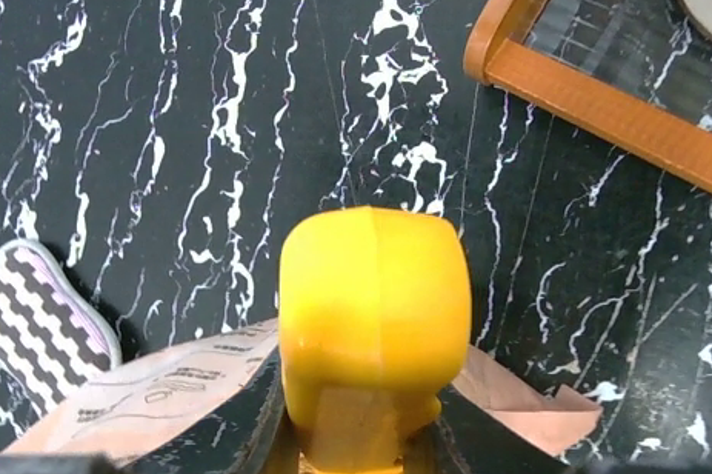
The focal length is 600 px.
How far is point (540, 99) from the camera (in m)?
0.279
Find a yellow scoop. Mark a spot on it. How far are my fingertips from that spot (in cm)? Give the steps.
Where the fingertips would meet: pixel (354, 363), depth ≈ 14.9 cm
Yellow scoop: pixel (374, 279), depth ≈ 8.2 cm
Forward = object depth − fingertip depth = 8.2 − 14.9 = -6.7 cm
Right of the fingertips ≈ 0.4 cm
Down from the fingertips ≈ -2.0 cm
Distance = √(forward² + right² + down²) = √((-6.7)² + 0.4² + (-2.0)²) = 7.0 cm
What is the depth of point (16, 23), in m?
0.461
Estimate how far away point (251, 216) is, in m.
0.367
